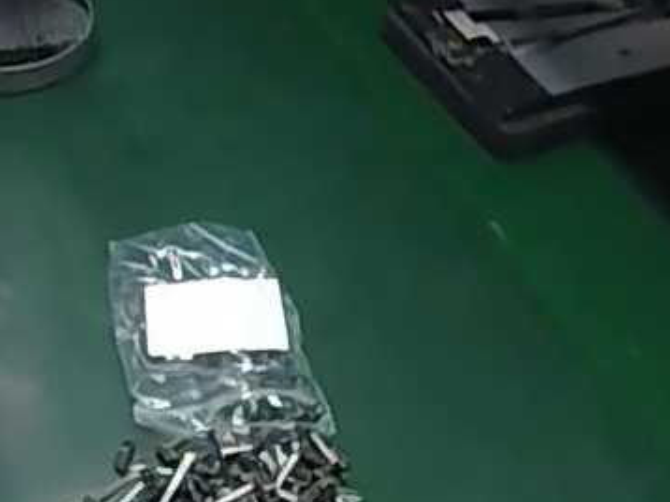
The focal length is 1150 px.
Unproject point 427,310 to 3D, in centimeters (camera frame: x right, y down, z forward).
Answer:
(5.1, 3.3, 64.0)

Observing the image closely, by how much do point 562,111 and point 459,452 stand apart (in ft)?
0.89

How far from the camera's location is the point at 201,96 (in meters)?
0.75

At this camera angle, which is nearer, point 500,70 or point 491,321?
point 491,321

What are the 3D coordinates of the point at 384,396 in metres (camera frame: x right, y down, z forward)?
(0.025, 0.075, 0.589)

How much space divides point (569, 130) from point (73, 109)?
1.029 ft

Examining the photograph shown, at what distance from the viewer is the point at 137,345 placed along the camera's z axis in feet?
1.87

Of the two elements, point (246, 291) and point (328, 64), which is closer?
point (246, 291)

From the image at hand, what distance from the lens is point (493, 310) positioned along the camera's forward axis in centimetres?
64.4

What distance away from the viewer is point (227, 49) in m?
0.79

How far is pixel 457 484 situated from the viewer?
1.781 ft

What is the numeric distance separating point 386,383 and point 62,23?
13.78 inches

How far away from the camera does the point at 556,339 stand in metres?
0.64

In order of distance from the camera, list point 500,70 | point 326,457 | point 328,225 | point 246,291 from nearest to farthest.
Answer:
1. point 326,457
2. point 246,291
3. point 328,225
4. point 500,70

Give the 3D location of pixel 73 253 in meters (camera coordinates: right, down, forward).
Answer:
(-0.156, 0.002, 0.683)

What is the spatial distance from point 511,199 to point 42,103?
30.0 cm

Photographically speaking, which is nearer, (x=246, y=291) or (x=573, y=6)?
(x=246, y=291)

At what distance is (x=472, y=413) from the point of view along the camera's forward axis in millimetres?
581

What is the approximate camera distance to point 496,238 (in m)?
0.68

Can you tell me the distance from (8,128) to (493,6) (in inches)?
13.45

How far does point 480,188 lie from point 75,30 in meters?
0.28

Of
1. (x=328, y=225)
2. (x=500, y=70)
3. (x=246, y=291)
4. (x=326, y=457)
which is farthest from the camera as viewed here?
(x=500, y=70)

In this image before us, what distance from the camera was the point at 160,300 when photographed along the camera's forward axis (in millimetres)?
591
